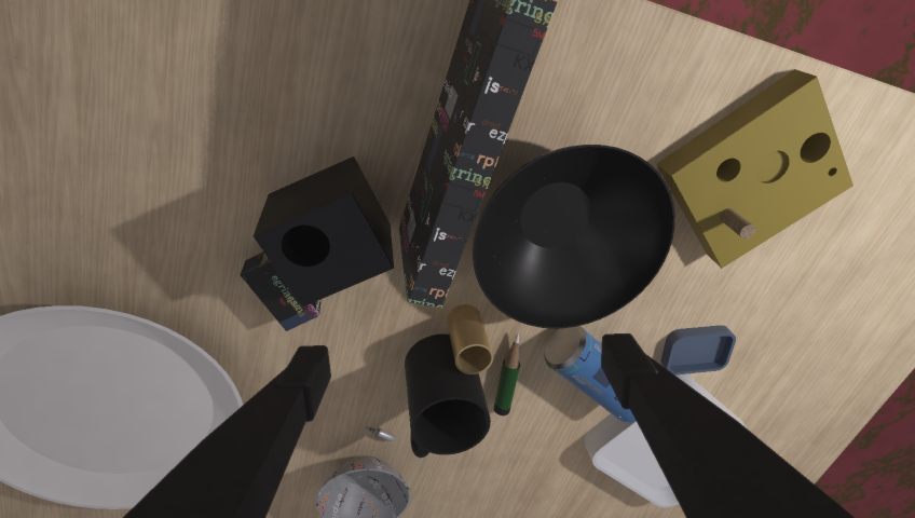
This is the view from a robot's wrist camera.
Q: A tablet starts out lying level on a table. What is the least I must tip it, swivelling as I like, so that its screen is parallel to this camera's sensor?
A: 31 deg
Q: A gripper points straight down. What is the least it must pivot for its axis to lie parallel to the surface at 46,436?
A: 90 deg
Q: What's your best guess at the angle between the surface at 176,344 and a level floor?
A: 29 deg
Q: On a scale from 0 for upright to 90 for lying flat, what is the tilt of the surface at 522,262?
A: 51 deg
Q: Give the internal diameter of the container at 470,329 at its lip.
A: 1.3 inches
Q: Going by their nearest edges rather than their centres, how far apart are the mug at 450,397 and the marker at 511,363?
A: 1.2 inches
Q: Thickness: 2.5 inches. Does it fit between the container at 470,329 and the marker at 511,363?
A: no
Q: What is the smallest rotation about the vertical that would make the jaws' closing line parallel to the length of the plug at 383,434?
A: 40 deg
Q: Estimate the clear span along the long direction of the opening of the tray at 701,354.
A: 2.7 inches
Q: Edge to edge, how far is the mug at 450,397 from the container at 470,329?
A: 0.2 inches
